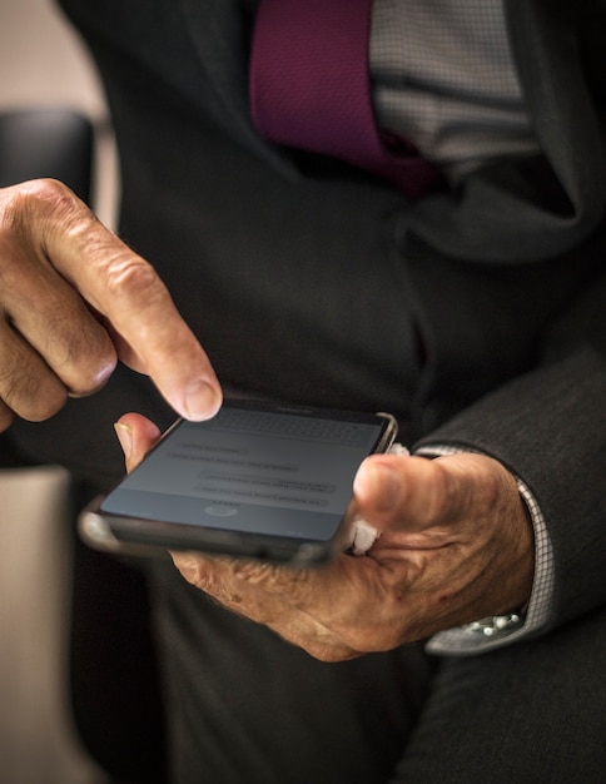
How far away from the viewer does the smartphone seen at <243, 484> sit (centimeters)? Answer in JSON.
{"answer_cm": 44.7}
